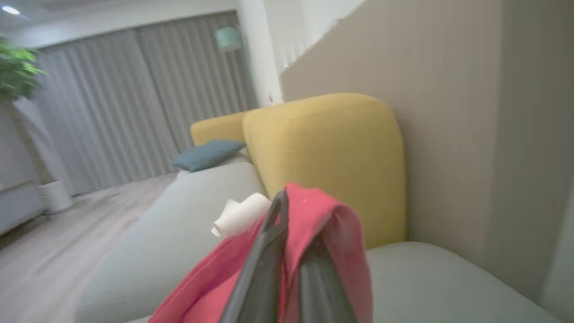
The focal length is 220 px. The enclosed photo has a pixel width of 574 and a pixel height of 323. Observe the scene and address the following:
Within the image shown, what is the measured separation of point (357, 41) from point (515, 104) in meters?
0.436

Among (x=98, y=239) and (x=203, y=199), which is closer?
(x=203, y=199)

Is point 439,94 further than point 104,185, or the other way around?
point 104,185

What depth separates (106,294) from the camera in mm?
512

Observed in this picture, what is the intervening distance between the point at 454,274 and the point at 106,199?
3478 mm

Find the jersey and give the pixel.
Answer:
[327, 216]

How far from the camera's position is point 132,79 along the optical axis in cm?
307.9

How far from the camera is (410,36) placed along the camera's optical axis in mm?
438

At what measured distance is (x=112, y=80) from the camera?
3.021 metres

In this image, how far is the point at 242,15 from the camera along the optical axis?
261.4 centimetres

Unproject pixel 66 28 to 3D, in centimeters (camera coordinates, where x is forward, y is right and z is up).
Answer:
(270.5, -290.5, 199.8)

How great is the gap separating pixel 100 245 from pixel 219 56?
2.912m

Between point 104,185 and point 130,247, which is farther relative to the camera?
point 104,185

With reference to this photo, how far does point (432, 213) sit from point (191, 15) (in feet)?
12.595

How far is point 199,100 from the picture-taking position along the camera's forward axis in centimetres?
336.8

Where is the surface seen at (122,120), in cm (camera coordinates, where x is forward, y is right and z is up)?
(317.7, -241.4, 86.9)

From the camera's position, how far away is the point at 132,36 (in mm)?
2946

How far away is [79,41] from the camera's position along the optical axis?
282.2 centimetres
